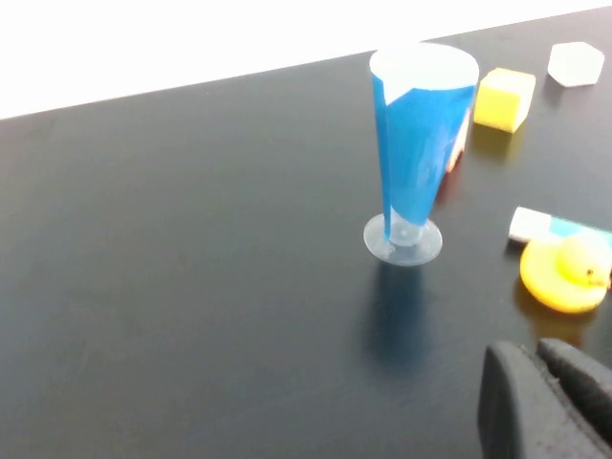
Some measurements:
### Is point column 286, row 432 at a shallower depth than point column 385, row 222?
Yes

### How much further from the camera does point column 240, row 255 appear to be than point column 275, row 403 in inches? A rough figure will do. Digits only.
4

### For my depth test, please say which of point column 53, row 228 and point column 234, row 315 is the farther object.
point column 53, row 228

### Please compute the straight-line distance between point column 53, row 228 and point column 240, row 255. (in inches) A rough figure will do. Digits only.
5

### Estimate the distance between the camera and point column 581, row 139. (in inches) A rough figure will do. Digits only.
20

